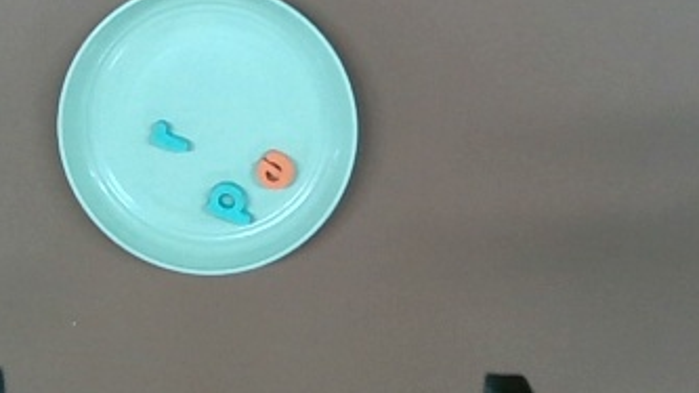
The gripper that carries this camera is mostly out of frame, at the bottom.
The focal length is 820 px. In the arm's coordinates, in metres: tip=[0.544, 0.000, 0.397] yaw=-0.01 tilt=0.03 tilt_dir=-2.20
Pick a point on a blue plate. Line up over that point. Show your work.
Blue plate: at (204, 104)
Where the gripper would land: (292, 103)
Error right in the image ≈ -0.060 m
Error up in the image ≈ 0.000 m
Image right, in the arm's axes = (cos(yaw), sin(yaw)) = (cos(-0.01), sin(-0.01)) = (1.000, -0.010)
Image up, in the arm's axes = (-sin(yaw), cos(yaw)) = (0.010, 1.000)
Move = error right × image right + error up × image up = -0.060 × (1.000, -0.010) + 0.000 × (0.010, 1.000) = (-0.060, 0.001) m
New position = tip + move = (0.544, 0.000) + (-0.060, 0.001) = (0.484, 0.001) m
Distance to move = √((-0.060)² + 0.001²) = 0.060 m
Lined up before the move (within 0.02 m)? 0.060 ≥ 0.02, so no
